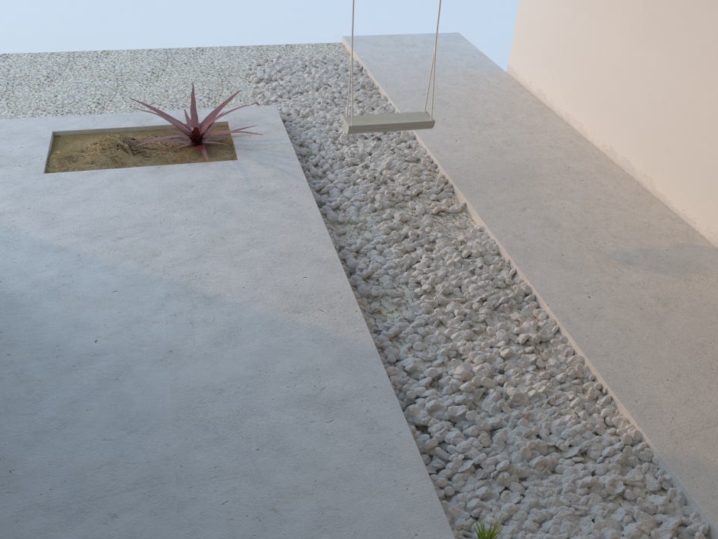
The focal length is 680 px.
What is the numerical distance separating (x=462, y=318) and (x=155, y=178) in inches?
72.2

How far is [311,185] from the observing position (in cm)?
380

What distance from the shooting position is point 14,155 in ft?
12.5

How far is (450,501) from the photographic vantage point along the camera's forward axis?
2115 millimetres

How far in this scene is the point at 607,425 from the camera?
96.0 inches

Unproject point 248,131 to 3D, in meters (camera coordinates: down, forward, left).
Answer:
(-0.83, 4.19, 0.67)

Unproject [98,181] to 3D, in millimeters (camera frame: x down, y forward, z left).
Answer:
(-456, 3593, 1360)

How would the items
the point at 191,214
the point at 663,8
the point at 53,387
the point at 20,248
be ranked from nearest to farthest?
the point at 53,387
the point at 20,248
the point at 191,214
the point at 663,8

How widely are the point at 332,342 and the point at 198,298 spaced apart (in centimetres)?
62

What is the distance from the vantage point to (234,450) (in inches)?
83.9

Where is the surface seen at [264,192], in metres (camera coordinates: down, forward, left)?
(-0.40, 3.56, 0.49)

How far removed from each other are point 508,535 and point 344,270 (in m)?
1.51

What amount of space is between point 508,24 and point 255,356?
26.0ft

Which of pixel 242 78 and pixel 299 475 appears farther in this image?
pixel 242 78

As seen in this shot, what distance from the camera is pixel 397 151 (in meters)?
4.27

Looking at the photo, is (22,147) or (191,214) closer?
(191,214)

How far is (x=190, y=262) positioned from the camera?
3.01m

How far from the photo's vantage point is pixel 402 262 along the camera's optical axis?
3.22m

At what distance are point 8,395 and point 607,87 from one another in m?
3.65

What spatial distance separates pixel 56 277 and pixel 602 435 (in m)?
2.28

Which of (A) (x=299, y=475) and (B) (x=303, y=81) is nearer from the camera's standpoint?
(A) (x=299, y=475)

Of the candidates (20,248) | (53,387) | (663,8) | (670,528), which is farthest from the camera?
(663,8)

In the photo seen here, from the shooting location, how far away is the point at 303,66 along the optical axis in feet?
17.8
